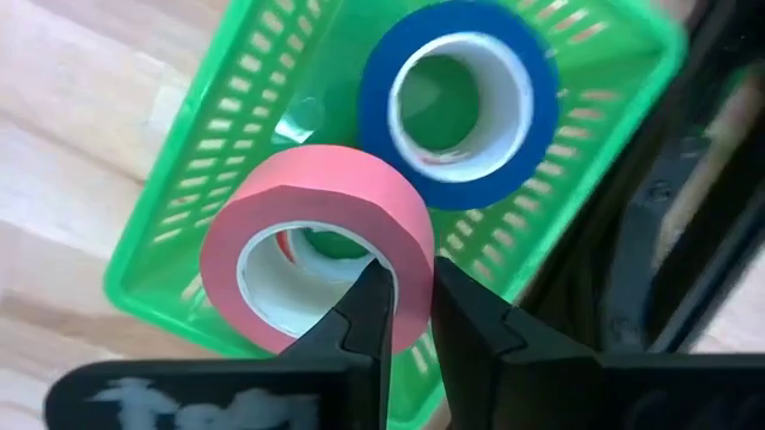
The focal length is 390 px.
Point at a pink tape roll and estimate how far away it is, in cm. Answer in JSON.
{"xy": [325, 186], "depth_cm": 8.9}
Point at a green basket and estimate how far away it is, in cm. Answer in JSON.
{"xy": [280, 71], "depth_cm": 15.6}
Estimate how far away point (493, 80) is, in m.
0.13
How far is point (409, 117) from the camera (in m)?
0.16
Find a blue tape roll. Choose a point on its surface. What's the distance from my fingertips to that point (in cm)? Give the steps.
Where the fingertips would meet: pixel (418, 280), depth: about 10.9 cm
Blue tape roll: pixel (473, 31), depth: about 10.6 cm
Forward = object depth - fingertip depth = 10.6 - 10.9 = -0.3 cm
Right of the fingertips: about 1.5 cm
Down from the fingertips: about -6.8 cm
Distance = sqrt(forward^2 + right^2 + down^2) = sqrt((-0.3)^2 + 1.5^2 + (-6.8)^2) = 7.0 cm
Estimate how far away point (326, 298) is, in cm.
12.1
